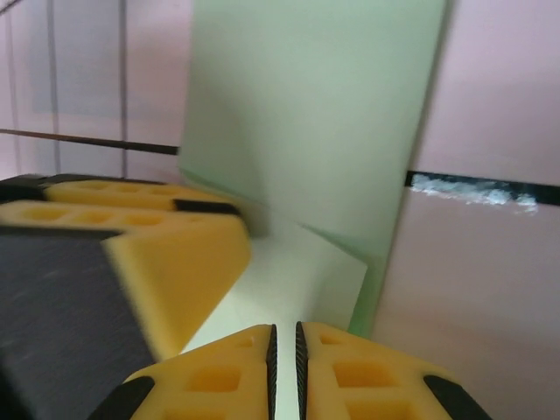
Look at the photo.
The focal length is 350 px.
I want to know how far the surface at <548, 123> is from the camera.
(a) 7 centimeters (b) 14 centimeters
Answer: (a)
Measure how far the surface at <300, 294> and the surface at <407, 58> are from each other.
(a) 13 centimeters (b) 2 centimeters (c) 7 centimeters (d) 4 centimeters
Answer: (c)
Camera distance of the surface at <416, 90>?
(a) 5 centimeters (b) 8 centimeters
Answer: (b)
